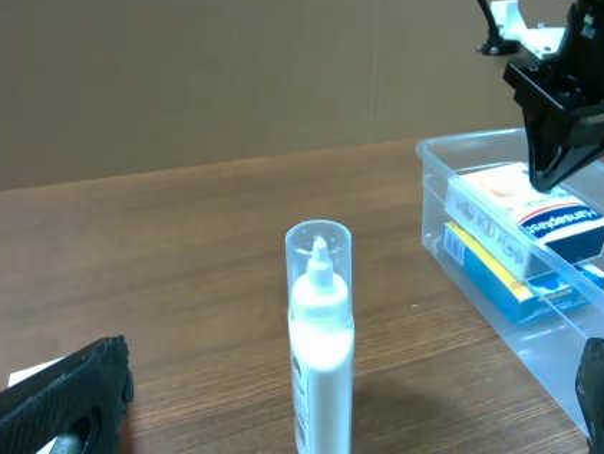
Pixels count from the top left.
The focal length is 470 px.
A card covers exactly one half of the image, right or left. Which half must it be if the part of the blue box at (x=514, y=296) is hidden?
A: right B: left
A
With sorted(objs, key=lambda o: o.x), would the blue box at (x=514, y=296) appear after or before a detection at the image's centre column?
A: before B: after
B
